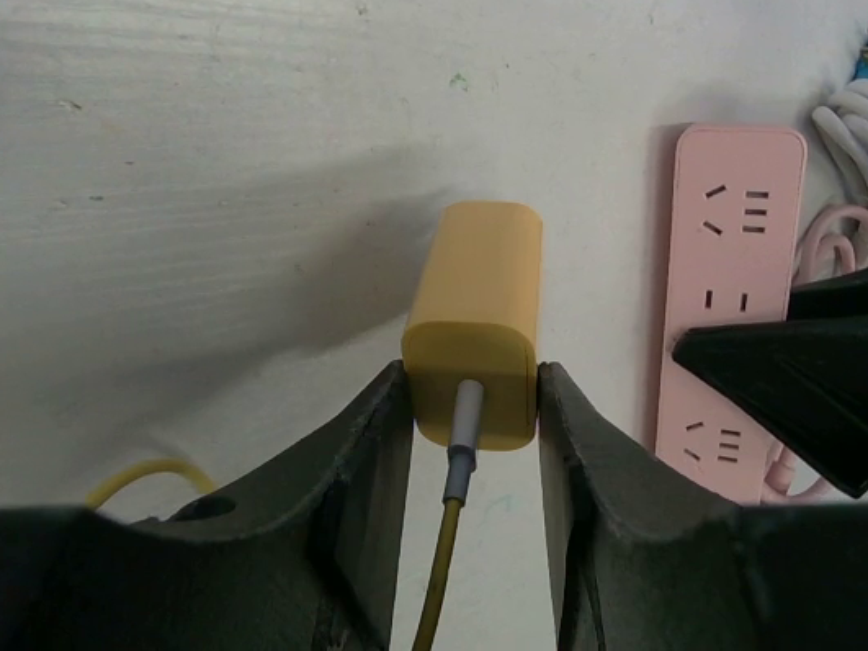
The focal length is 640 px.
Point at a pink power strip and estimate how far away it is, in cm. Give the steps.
Location: (738, 172)
Opposite edges: (667, 306), (782, 317)
Apparent size = sqrt((782 - 667)^2 + (317 - 306)^2) = 116 px
Physical size: about 4.3 cm
Distance = focal length * physical size / apparent size = 640 * 4.3 / 116 = 23.7 cm
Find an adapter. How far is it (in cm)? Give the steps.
Location: (476, 308)
Opposite edges: (408, 322), (535, 327)
Apparent size = sqrt((535 - 408)^2 + (327 - 322)^2) = 127 px
Physical size: about 2.5 cm
Distance = focal length * physical size / apparent size = 640 * 2.5 / 127 = 12.6 cm
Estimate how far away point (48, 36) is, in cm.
11.3
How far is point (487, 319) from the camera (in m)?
0.124
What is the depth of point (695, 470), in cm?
27.6
